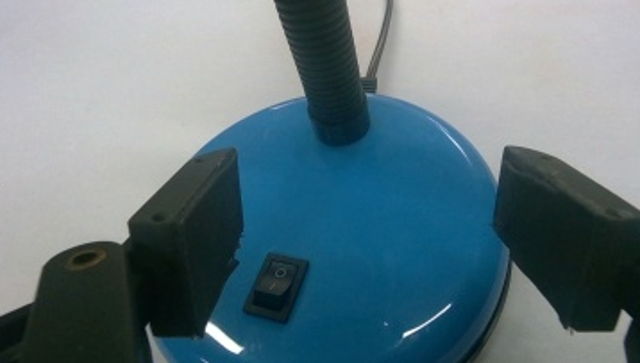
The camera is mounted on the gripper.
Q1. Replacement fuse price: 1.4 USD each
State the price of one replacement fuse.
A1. 1.4 USD

Q2. distance between the point at (161, 238) and the black rocker switch at (277, 285)? Report lengths in millimeters. Roughly is fine.
A2. 56mm

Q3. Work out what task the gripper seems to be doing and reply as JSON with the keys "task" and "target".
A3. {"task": "approaching a device, perhaps to operate its switch or grasp it", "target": "round blue base with a flexible neck"}

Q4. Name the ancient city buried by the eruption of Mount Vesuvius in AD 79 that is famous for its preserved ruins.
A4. Pompeii

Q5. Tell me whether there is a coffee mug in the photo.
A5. No, there isn't.

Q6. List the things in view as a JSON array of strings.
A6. ["round blue base", "black rocker switch", "dark ribbed flexible neck", "power cord", "two black gripper fingers", "white surface"]

